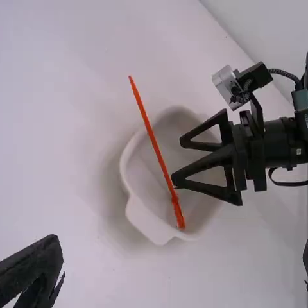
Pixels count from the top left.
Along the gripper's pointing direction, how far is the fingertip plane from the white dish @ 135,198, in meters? The white dish @ 135,198 is 0.145 meters ahead.
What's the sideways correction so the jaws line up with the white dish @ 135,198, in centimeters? Should be 4.9 centimeters left.
